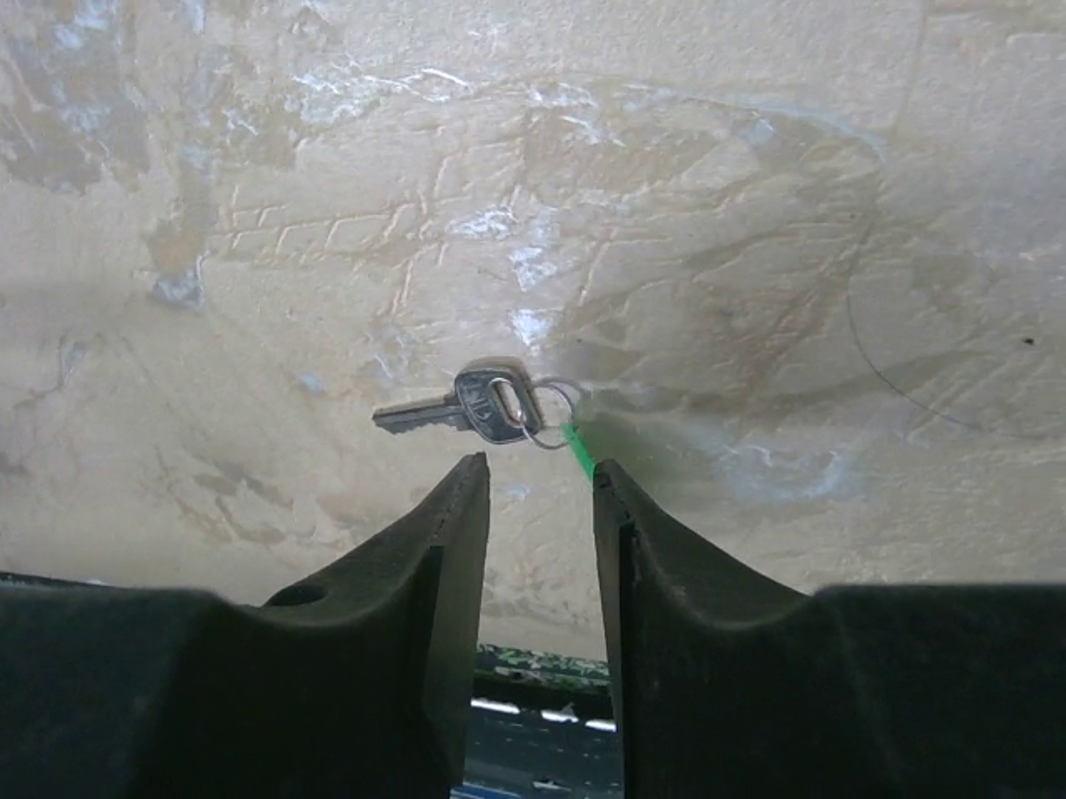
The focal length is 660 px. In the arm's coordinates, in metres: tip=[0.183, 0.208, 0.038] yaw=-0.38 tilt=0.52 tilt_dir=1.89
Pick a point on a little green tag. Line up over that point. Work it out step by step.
Little green tag: pixel (578, 450)
Spot straight below the gripper: (577, 418)
Gap right in the image ≈ 0.001 m
Gap up in the image ≈ -0.009 m
Image right, in the arm's axes = (cos(yaw), sin(yaw)) = (cos(-0.38), sin(-0.38)) = (0.929, -0.371)
Image up, in the arm's axes = (-sin(yaw), cos(yaw)) = (0.371, 0.929)
Move = gap right · image right + gap up · image up = 0.001 · (0.929, -0.371) + (-0.009) · (0.371, 0.929) = (-0.002, -0.009) m
Goal = tip + move = (0.183, 0.208) + (-0.002, -0.009) = (0.181, 0.199) m
Distance to move = √((-0.002)² + (-0.009)²) = 0.009 m
Lined up before the move (within 0.02 m)? 0.009 < 0.02, so yes
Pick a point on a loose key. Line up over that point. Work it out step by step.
Loose key: pixel (458, 405)
Spot straight below the gripper: (577, 418)
Gap right in the image ≈ -0.034 m
Gap up in the image ≈ -0.001 m
Image right, in the arm's axes = (cos(yaw), sin(yaw)) = (cos(-0.38), sin(-0.38)) = (0.929, -0.371)
Image up, in the arm's axes = (-sin(yaw), cos(yaw)) = (0.371, 0.929)
Move = gap right · image right + gap up · image up = -0.034 · (0.929, -0.371) + (-0.001) · (0.371, 0.929) = (-0.032, 0.012) m
Goal = tip + move = (0.183, 0.208) + (-0.032, 0.012) = (0.151, 0.220) m
Distance to move = √((-0.032)² + 0.012²) = 0.034 m
Lined up before the move (within 0.02 m)? 0.034 ≥ 0.02, so no
